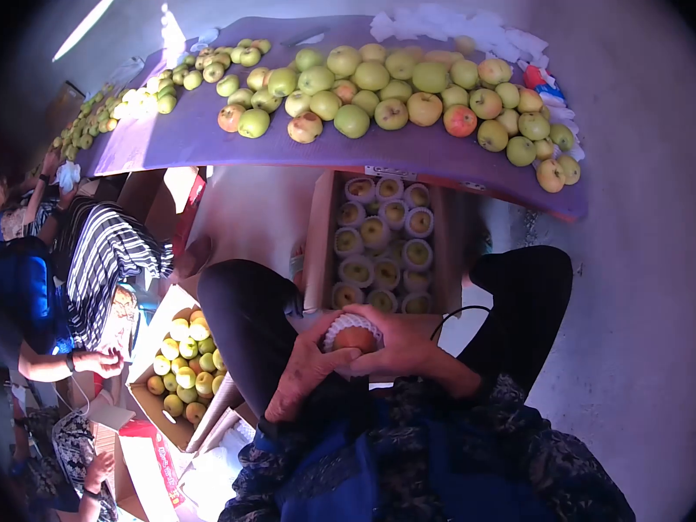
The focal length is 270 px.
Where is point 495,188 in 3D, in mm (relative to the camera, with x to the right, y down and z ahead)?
(287, -145, 454)

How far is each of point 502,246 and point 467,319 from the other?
29.9 cm

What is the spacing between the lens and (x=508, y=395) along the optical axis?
0.892 ft

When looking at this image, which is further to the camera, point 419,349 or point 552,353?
point 552,353

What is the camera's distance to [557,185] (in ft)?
1.237

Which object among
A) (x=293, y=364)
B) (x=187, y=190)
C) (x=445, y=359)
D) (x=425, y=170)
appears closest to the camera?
(x=445, y=359)

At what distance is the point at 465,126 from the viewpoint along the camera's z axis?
41.8cm

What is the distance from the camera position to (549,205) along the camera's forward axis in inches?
16.95

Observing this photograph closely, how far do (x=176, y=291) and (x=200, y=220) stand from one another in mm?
428

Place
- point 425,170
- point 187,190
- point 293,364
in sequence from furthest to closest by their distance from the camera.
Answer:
point 187,190
point 425,170
point 293,364

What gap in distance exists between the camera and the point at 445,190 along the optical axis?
615 millimetres

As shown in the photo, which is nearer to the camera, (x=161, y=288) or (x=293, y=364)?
(x=293, y=364)

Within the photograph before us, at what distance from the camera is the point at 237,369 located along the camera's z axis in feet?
1.210

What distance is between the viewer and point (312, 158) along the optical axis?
0.488m

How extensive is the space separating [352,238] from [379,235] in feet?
0.226

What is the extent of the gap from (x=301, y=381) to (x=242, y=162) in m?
0.432

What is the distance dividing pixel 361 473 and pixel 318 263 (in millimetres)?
485

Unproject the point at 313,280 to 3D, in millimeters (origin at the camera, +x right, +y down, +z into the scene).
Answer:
(-82, 46, 622)

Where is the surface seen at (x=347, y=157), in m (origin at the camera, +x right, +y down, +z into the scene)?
(-0.003, -0.196, 0.483)

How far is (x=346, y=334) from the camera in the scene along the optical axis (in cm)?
34.6

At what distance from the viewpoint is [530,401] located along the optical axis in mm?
507

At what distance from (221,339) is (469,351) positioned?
1.396 ft

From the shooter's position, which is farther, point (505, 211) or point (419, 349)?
point (505, 211)
